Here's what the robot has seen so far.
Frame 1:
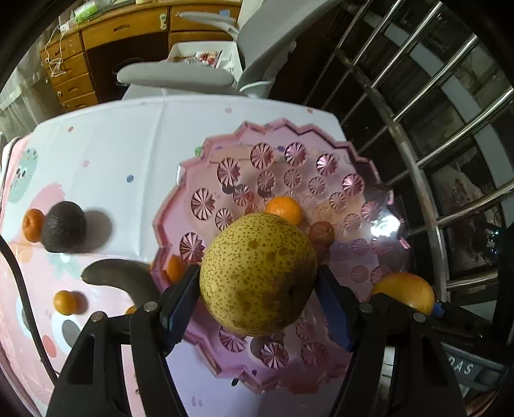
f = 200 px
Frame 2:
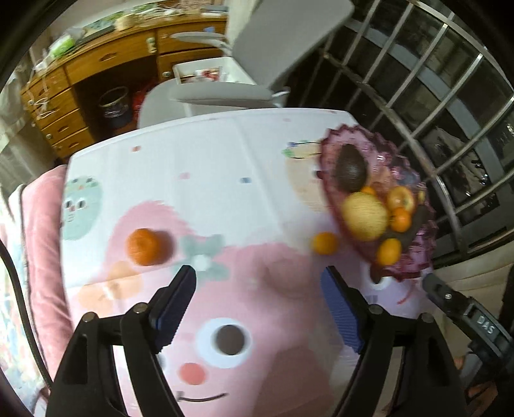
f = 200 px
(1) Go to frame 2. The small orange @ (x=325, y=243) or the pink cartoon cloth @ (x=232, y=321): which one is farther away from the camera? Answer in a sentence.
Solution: The small orange is more distant.
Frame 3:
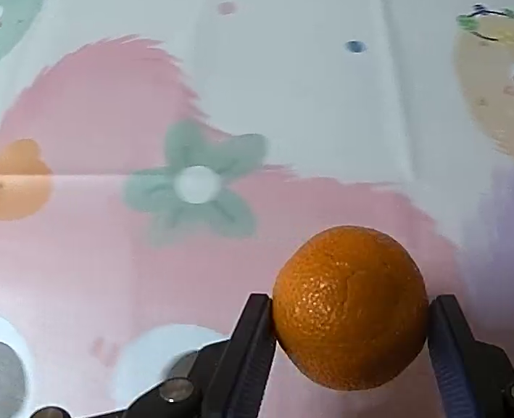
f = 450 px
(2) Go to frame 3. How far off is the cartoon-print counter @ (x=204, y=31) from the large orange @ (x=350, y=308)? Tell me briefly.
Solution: Somewhere around 8.8 in.
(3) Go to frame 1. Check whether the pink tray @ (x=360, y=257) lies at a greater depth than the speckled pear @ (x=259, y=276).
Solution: Yes
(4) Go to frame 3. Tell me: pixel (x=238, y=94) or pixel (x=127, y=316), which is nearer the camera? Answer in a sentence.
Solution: Pretty sure it's pixel (x=127, y=316).
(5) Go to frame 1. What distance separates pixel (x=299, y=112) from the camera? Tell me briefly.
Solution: Maybe 12.3 in.
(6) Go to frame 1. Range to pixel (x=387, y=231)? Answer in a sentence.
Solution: I'd estimate 8.2 in.
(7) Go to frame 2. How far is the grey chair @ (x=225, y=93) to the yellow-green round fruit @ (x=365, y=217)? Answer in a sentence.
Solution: They're about 13.6 in apart.
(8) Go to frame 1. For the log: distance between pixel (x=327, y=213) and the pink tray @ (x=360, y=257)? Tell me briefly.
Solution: 2.8 in or so.
